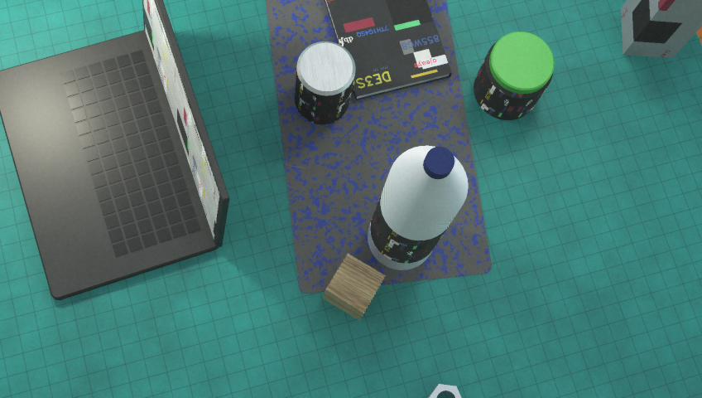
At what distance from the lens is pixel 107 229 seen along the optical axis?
1.273 metres

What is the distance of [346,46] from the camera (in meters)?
1.368

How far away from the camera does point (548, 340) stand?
50.79 inches

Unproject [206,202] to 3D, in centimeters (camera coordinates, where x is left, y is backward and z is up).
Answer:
(17.8, -123.5, -0.5)

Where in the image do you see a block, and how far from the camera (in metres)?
(353, 286), 1.232 metres

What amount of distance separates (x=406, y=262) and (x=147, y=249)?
0.328 meters

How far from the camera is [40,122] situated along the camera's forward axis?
4.287 ft

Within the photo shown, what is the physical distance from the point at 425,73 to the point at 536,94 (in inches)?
6.27

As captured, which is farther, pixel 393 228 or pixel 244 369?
pixel 244 369

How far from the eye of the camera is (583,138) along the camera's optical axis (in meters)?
1.375

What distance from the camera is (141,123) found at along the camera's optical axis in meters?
1.316

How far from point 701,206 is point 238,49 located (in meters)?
0.665

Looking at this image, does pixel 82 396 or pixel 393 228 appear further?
pixel 82 396

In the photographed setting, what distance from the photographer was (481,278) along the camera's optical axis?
1.307 meters

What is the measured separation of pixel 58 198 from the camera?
127.9 centimetres

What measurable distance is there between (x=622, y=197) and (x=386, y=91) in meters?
0.351

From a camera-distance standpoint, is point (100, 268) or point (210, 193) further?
point (100, 268)

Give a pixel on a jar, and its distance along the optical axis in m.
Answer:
(514, 75), 1.279 m

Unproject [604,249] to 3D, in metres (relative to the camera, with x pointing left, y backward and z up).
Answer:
(-0.337, -1.331, -0.068)
